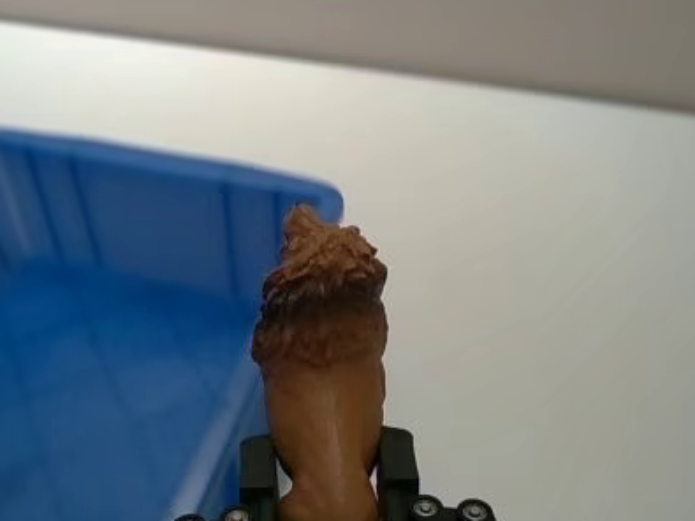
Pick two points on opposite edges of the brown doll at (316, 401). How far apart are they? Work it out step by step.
True span: about 2.8 cm
Opposite edges: (266, 400), (382, 404)
Apparent span = sqrt((382 - 266)^2 + (404 - 400)^2) = 116 px
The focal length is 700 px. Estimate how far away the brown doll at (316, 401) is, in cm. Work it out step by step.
Depth = focal length * true span / apparent span = 700 * 2.8 / 116 = 16.9 cm
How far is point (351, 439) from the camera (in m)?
0.159
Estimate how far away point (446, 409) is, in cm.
29.4
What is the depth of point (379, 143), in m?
0.450
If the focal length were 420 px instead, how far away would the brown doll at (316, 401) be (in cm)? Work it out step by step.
Depth = focal length * true span / apparent span = 420 * 2.8 / 116 = 10.1 cm
